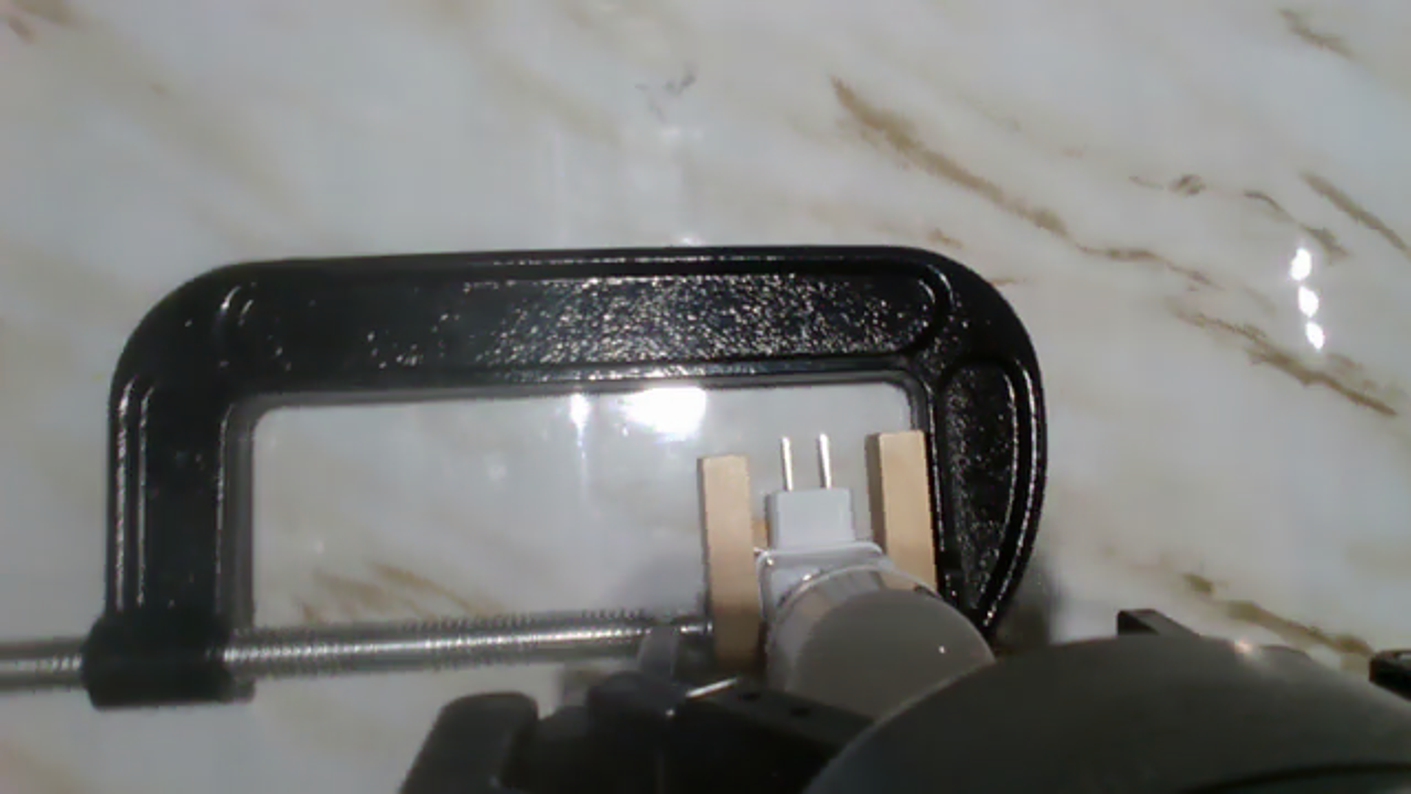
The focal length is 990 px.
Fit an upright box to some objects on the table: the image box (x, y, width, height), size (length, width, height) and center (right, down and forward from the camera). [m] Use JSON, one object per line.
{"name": "black C-clamp", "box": [82, 247, 963, 459], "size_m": [0.295, 0.130, 0.025], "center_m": [-0.038, 0.016, 0.320]}

